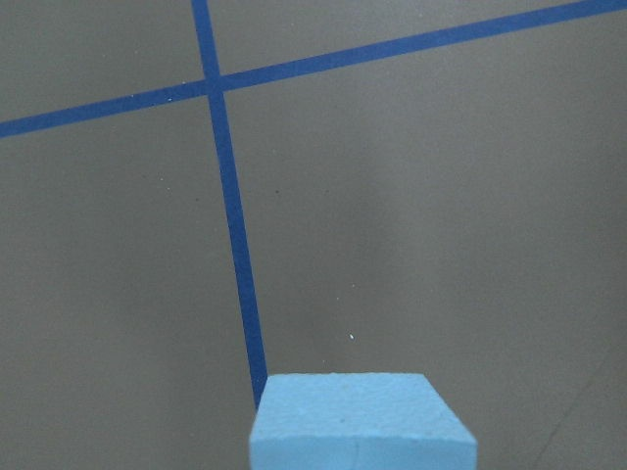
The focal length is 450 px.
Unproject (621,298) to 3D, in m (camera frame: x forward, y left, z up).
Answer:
(0.252, -0.172, -0.036)

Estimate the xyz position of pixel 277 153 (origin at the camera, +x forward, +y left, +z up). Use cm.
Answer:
(27.4, 2.2, 4.9)

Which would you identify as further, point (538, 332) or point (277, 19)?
point (277, 19)

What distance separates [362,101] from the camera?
0.27 metres

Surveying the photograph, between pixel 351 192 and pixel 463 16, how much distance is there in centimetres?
12.6

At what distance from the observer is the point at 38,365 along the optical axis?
277 millimetres

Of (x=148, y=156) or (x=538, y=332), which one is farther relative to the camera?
(x=148, y=156)

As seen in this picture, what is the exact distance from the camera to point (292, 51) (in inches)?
10.93

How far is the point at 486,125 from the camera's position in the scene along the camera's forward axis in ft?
0.87

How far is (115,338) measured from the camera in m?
0.28

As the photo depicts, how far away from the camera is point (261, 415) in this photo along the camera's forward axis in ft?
0.32

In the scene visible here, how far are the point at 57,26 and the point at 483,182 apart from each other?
0.940 ft

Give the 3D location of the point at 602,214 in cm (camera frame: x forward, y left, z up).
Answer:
(25.6, -16.4, 1.1)

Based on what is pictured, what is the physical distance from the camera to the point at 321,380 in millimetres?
117

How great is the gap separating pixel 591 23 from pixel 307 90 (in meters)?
0.17

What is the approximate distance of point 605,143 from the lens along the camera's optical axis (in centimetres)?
25.9

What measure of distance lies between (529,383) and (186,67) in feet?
0.91

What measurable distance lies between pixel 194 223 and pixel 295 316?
0.273 feet

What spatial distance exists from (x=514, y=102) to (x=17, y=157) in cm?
31.0

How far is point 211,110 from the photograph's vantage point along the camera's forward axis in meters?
0.28
